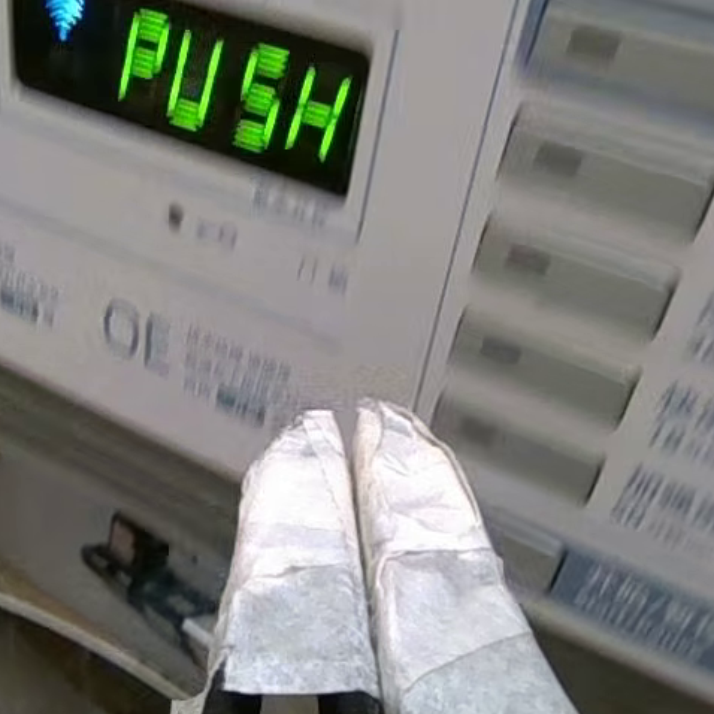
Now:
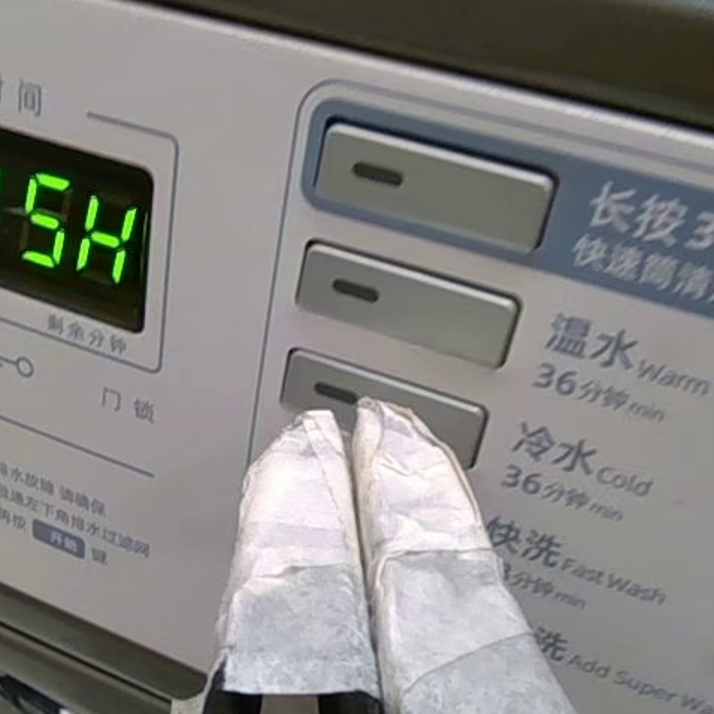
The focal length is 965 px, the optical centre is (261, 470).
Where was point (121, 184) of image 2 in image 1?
[340, 58]
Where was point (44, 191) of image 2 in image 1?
[262, 67]
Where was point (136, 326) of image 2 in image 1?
[339, 197]
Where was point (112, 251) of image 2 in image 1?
[322, 127]
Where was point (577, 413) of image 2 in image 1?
out of view
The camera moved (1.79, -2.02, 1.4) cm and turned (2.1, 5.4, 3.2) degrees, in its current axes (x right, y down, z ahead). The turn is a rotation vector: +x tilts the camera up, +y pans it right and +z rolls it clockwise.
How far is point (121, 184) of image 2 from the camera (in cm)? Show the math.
In image 1: (340, 58)
Lens distortion: small
Corrected for the turn = (340, 58) rotated by (-2.1, -5.4, -3.2) degrees = (227, 99)
Parallax in x = 227 - 121 = 106 px
Pixels from centre = 227 - 261 = -34 px
Depth = (focal length × move right - pixels from centre × move ahead) / parallax = (965 × 1.79 - (-34) × 1.4) / 106 = (1727.35 - (-47.6)) / 106 = 1774.95 / 106 = 16.7 cm
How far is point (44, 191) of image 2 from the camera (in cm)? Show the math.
In image 1: (262, 67)
Lens distortion: small
Corrected for the turn = (262, 67) rotated by (-2.1, -5.4, -3.2) degrees = (150, 109)
Parallax in x = 150 - 44 = 106 px
Pixels from centre = 150 - 261 = -111 px
Depth = (focal length × move right - pixels from centre × move ahead) / parallax = (965 × 1.79 - (-111) × 1.4) / 106 = (1727.35 - (-155.4)) / 106 = 1882.75 / 106 = 17.8 cm
